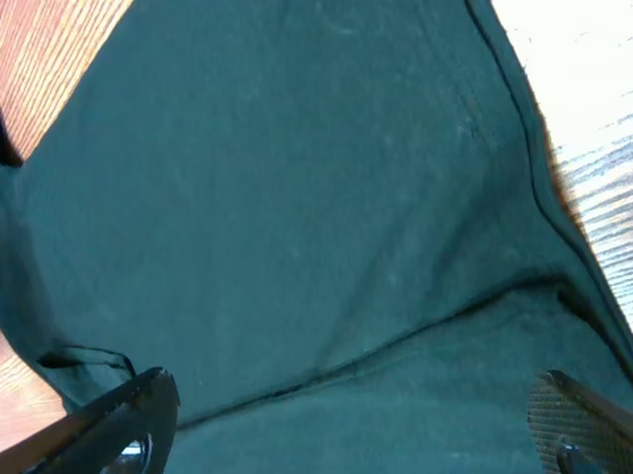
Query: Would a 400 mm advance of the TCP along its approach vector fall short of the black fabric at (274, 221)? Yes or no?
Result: No.
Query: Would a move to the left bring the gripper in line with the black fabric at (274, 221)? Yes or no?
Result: Yes.
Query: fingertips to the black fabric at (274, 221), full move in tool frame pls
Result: Left: 45 mm / down: 24 mm / forward: 154 mm.
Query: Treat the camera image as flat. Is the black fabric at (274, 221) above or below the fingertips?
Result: Above.
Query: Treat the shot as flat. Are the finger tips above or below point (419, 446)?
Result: Above.
